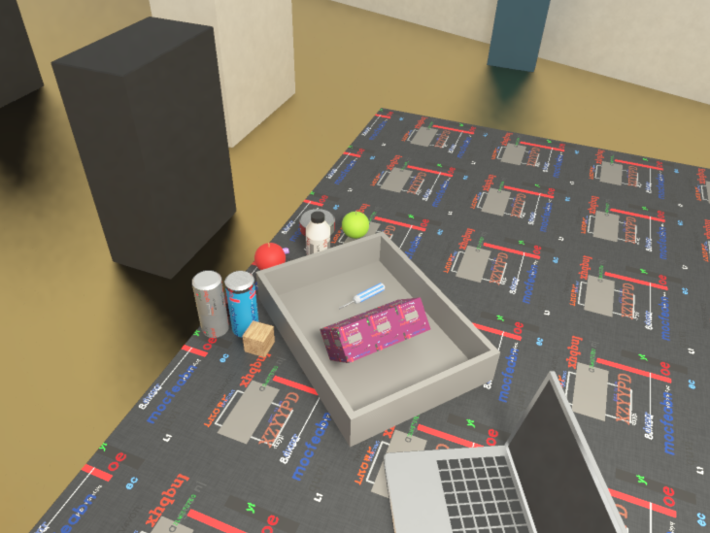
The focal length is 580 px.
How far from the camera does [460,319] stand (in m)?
1.095

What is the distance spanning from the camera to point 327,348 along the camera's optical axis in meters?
1.090

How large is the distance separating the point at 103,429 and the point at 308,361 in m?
1.099

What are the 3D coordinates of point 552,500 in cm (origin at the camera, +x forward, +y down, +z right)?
(81.4, 32.3, 27.2)

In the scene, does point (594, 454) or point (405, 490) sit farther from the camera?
point (594, 454)

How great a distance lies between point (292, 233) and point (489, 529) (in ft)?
2.620

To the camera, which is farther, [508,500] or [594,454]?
[594,454]

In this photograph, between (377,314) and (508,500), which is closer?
(508,500)

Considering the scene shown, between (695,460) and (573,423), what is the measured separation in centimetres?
34.1

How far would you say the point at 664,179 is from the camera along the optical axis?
5.381 ft

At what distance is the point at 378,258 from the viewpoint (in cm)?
132.5

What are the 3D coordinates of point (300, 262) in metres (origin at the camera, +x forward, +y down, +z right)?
(1.212, -0.008, -0.113)

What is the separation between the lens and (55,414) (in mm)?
1850

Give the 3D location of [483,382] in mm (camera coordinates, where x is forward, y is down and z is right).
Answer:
(1067, 210, 233)

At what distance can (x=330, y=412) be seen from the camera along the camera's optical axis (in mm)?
1005

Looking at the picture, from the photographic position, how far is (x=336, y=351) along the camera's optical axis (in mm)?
1052

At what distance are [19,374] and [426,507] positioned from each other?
1.651m

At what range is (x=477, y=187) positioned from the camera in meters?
1.583

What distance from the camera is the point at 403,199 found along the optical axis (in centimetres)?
153.2

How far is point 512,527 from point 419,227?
75.4cm

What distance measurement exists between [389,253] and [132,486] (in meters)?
0.670
